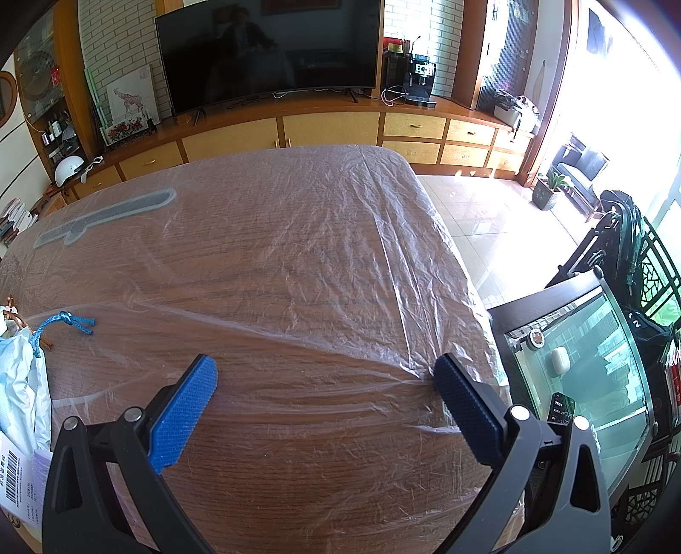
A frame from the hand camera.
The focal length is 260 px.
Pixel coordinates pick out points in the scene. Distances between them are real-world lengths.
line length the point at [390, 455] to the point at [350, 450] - 1.7 centimetres
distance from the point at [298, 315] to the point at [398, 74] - 169.6 centimetres
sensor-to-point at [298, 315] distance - 12.7 centimetres
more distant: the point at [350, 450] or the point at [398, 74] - the point at [398, 74]
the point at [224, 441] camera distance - 9.2 centimetres
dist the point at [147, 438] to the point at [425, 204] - 21.1 centimetres
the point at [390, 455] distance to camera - 9.0 centimetres
